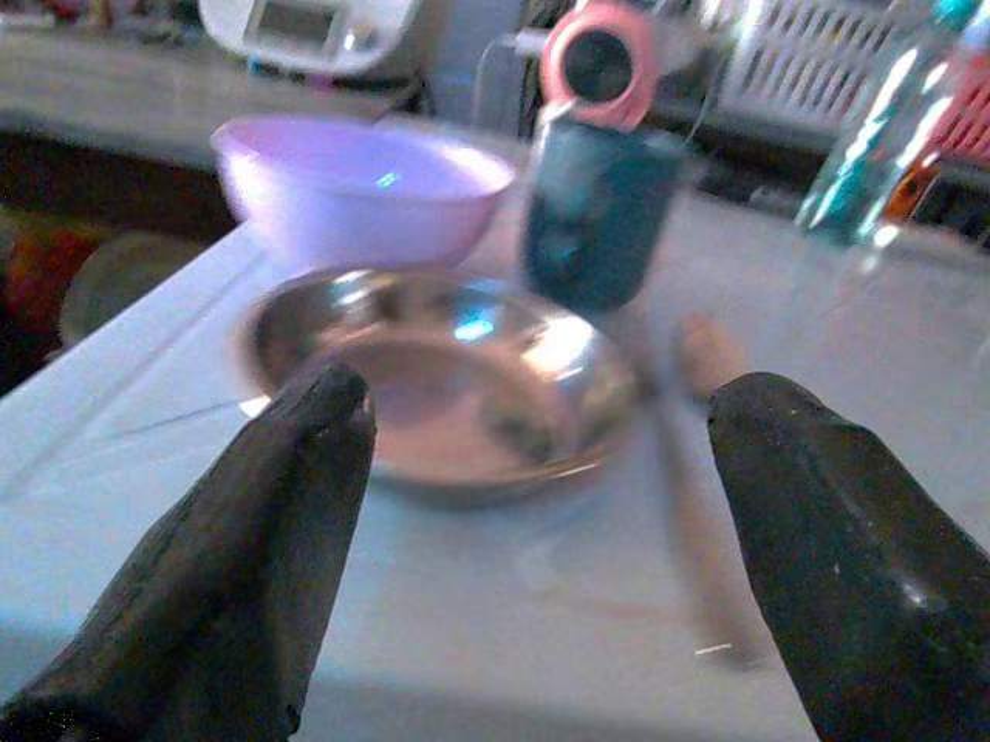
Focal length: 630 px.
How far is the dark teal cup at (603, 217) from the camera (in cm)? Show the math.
Actual size ≈ 7.0 cm
Endpoints: (530, 190), (658, 238)
Apparent size = √((658 − 530)² + (238 − 190)²) = 137 px
Distance from the camera = focal length × actual size / apparent size = 630 × 7.0 / 137 = 32.2 cm
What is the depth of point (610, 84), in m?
0.703
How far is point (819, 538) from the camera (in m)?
0.067
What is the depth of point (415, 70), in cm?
90.0
